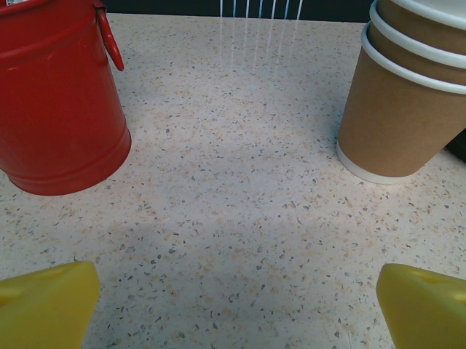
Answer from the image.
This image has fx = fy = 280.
<question>In the gripper's camera frame: up or down to point at the top cup at (435,23)?</question>
<answer>up</answer>
<question>How much left-right adjustment before the fingers are lined up with the top cup at (435,23), in millimeters?</question>
<answer>right: 86</answer>
<question>How far ahead of your fingertips is the top cup at (435,23), counting only the way the gripper faces, in millimeters?</question>
<answer>74</answer>
